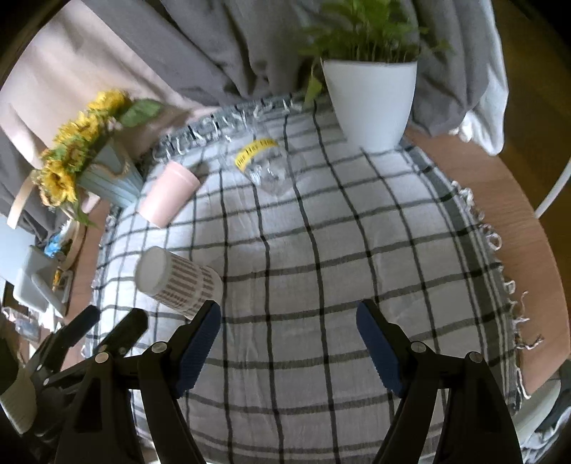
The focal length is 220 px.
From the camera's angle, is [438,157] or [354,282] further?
[438,157]

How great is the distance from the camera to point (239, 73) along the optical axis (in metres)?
0.342

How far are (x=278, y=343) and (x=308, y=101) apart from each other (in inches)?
12.10

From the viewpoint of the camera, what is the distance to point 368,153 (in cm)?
31.6

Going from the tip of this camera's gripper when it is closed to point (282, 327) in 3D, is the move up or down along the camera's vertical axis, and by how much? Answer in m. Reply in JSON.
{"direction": "down", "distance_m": 0.053}

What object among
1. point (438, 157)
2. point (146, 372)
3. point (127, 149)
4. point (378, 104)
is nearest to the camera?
point (146, 372)

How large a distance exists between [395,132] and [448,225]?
0.548 ft

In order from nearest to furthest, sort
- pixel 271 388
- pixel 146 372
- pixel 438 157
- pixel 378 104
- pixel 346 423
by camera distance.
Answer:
pixel 146 372
pixel 346 423
pixel 271 388
pixel 378 104
pixel 438 157

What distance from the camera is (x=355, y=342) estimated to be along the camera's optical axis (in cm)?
20.1

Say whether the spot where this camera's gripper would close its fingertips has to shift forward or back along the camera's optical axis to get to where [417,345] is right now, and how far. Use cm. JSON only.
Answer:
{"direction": "back", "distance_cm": 6.0}

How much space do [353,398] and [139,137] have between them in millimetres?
658

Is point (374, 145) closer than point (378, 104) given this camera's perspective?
No

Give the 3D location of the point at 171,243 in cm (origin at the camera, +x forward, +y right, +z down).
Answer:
(32.8, -19.4, -0.2)

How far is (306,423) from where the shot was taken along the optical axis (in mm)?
170

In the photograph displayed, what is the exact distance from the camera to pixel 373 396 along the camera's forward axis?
169 millimetres

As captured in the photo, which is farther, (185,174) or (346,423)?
(185,174)

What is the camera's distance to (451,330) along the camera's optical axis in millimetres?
175

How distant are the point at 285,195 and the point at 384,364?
0.272m

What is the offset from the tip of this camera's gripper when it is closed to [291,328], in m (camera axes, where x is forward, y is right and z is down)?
(0.095, 0.002, 0.053)

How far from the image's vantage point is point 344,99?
25.2cm

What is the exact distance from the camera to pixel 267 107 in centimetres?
41.1

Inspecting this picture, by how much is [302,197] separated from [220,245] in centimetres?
13.3

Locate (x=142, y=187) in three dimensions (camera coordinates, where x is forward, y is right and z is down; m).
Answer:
(0.452, -0.367, -0.143)

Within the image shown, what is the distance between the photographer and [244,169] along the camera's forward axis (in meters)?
0.293

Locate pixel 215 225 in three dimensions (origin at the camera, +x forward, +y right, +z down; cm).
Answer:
(32.1, -11.1, -2.9)

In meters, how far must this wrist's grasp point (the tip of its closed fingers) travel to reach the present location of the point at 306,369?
0.117

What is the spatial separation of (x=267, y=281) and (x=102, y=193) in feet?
1.477
